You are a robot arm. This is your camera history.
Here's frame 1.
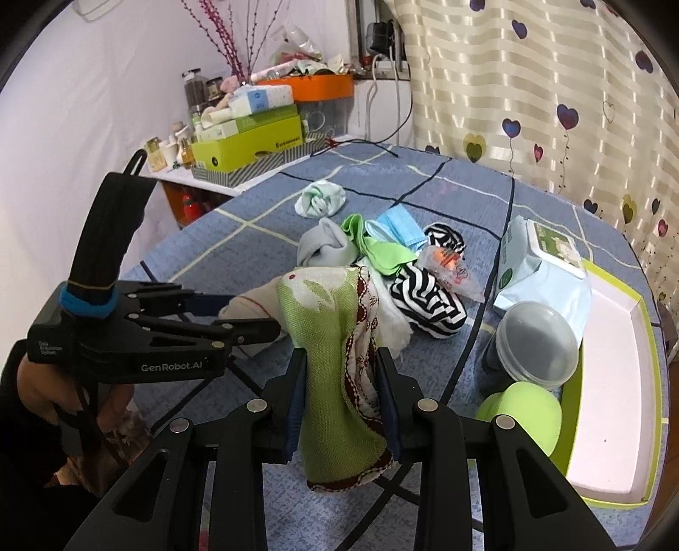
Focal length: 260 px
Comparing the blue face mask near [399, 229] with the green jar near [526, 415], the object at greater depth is the blue face mask.
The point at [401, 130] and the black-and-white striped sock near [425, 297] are sixty-nine centimetres apart.
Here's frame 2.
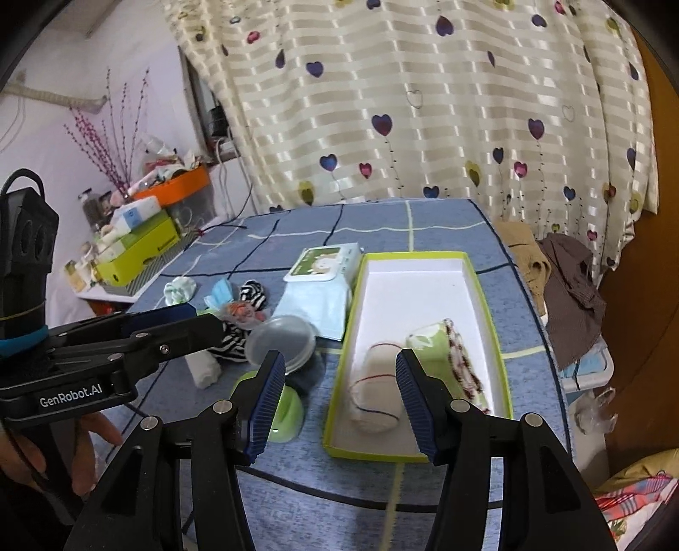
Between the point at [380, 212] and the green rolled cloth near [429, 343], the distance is forty-three centimetres.
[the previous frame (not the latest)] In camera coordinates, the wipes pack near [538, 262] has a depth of eighteen centimetres.
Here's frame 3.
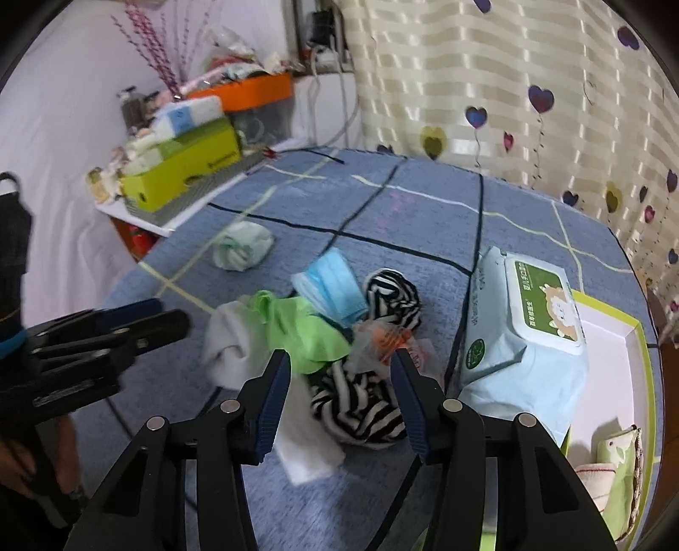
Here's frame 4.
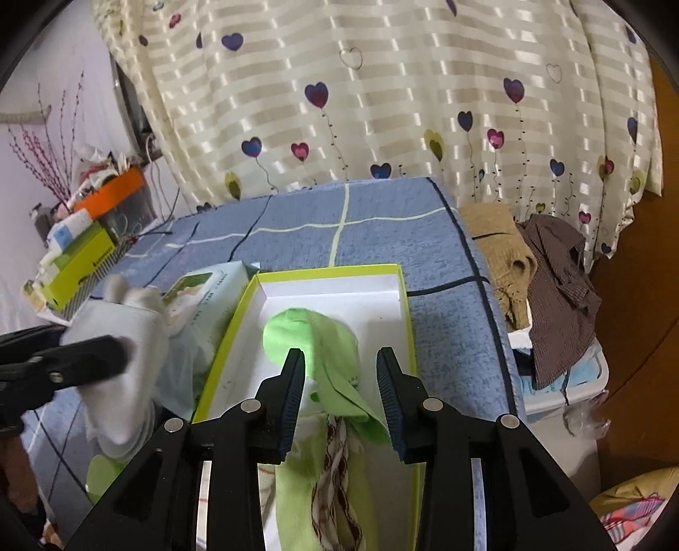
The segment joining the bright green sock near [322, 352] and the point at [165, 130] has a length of sixty-seven centimetres.
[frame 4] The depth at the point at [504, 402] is fifteen centimetres.
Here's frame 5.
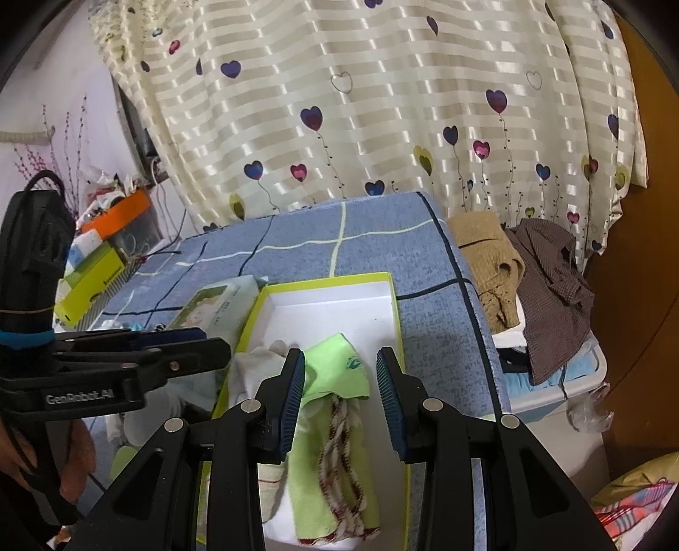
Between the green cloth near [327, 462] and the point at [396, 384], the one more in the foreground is the point at [396, 384].
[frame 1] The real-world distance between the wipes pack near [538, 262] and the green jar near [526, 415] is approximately fourteen centimetres.
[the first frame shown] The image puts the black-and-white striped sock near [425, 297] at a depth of twenty centimetres.
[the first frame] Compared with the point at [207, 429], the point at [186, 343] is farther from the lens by five centimetres.
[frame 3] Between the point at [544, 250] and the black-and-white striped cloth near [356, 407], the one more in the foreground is the black-and-white striped cloth near [356, 407].
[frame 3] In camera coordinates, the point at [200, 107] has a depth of forty centimetres.
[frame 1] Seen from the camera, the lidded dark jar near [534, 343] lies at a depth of fourteen centimetres.
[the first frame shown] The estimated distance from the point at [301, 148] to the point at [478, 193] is forty-three centimetres.
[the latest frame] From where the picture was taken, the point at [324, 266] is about thirty-eight centimetres away.
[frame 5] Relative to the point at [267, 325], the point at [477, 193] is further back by twenty-eight centimetres.
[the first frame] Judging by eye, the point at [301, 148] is fifty-nine centimetres from the camera.
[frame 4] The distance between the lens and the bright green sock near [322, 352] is fifteen centimetres.
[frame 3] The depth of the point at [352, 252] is twenty-nine centimetres.
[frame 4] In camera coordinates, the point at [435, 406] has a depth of seven centimetres.
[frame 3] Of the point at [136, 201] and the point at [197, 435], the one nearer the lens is the point at [197, 435].
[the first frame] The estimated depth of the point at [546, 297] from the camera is seventeen centimetres.
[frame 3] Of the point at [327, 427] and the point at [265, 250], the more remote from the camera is the point at [265, 250].
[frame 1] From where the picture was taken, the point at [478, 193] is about forty-one centimetres away.
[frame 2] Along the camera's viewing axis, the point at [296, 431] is twenty-one centimetres out.
